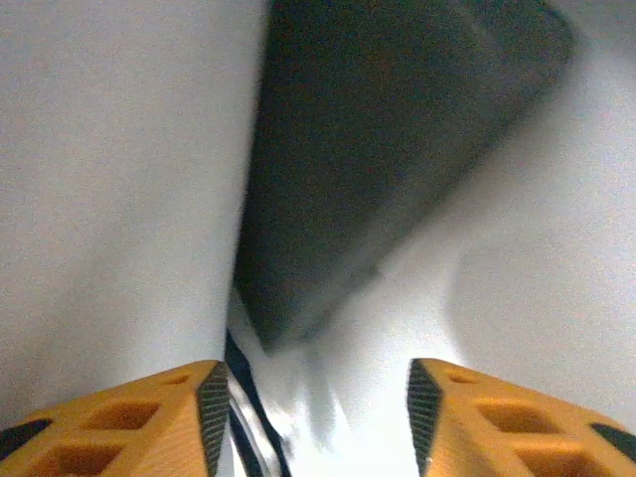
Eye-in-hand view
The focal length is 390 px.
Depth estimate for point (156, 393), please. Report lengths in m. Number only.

0.073

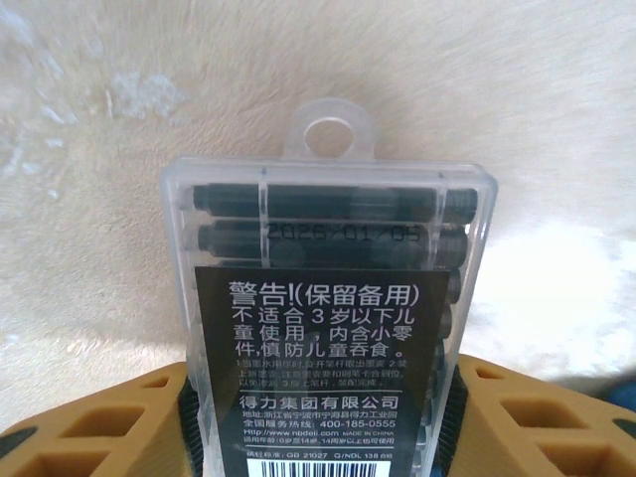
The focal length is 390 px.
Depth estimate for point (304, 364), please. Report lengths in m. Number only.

0.076

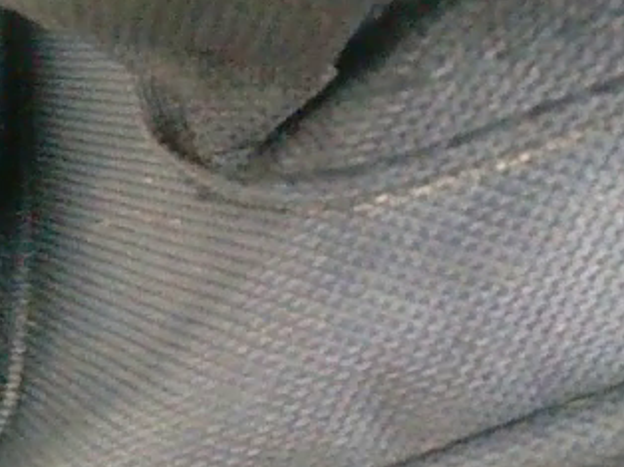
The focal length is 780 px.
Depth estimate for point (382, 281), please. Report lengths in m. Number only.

0.064

